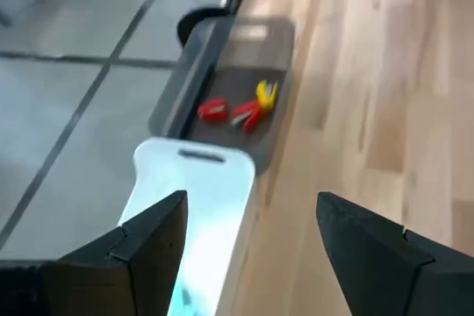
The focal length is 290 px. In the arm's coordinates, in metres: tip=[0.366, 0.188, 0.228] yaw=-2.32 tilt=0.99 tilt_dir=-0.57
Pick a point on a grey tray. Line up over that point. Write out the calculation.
Grey tray: at (237, 53)
Going straight down, the gripper lands at: (296, 300)
Offset right in the image: about -0.044 m
Offset up in the image: about 0.355 m
Image right, in the arm's axes = (cos(yaw), sin(yaw)) = (cos(-2.32), sin(-2.32)) = (-0.681, -0.732)
Image up, in the arm's axes = (-sin(yaw), cos(yaw)) = (0.732, -0.681)
Move = offset right * image right + offset up * image up = -0.044 * (-0.681, -0.732) + 0.355 * (0.732, -0.681) = (0.290, -0.210) m
Target = tip + move = (0.366, 0.188) + (0.290, -0.210) = (0.656, -0.022) m
Length of the move = sqrt(0.290^2 + (-0.210)^2) = 0.358 m
Lined up already (within 0.02 m)? 0.358 >= 0.02, so no
